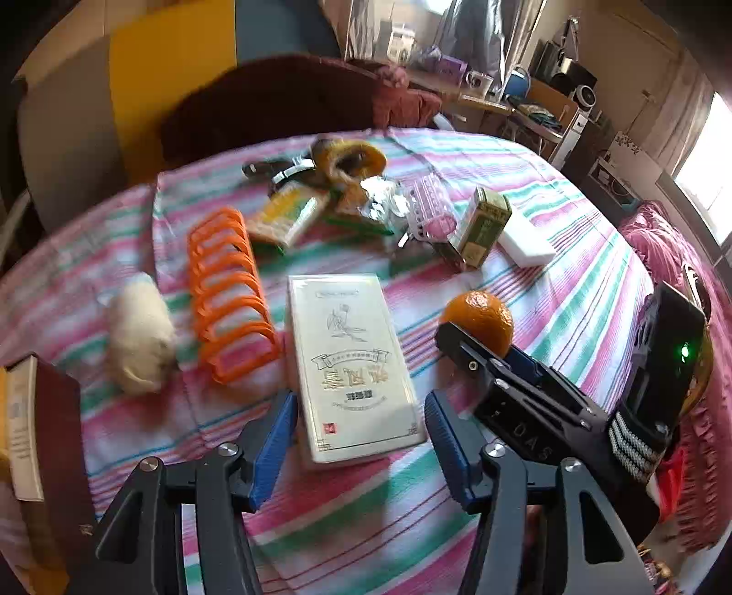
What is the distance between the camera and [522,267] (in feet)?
0.88

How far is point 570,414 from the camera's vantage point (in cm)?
10.6

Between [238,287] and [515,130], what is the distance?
1847 mm

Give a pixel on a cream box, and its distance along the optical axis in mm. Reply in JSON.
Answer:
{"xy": [352, 366], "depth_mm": 117}

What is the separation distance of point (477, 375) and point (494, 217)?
143 millimetres

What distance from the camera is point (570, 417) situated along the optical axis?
4.08 inches

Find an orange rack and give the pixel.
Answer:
(228, 293)

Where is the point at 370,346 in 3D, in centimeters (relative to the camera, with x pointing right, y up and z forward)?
(0.5, -1.2, 12.3)

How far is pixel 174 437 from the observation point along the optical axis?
0.14 meters

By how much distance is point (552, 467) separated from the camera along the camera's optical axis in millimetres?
65

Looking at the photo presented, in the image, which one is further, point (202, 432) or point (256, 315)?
point (256, 315)

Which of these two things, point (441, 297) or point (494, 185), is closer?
point (441, 297)

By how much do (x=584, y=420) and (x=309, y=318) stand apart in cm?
15.1

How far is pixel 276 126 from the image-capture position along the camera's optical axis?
1.503 feet

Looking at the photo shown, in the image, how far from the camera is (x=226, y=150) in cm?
48.4

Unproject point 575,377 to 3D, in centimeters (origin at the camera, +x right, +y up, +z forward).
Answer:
(20.3, -5.4, 20.3)

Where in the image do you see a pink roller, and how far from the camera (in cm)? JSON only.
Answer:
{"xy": [433, 214], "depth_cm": 21.7}

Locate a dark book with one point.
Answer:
(40,435)

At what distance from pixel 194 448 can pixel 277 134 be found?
568 millimetres

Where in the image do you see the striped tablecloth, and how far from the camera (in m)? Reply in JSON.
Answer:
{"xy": [572, 293], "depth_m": 0.265}

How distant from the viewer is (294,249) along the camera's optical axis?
22.9 centimetres

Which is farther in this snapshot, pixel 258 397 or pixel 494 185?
pixel 494 185

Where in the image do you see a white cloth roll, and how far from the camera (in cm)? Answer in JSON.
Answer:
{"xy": [137, 335], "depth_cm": 12.7}
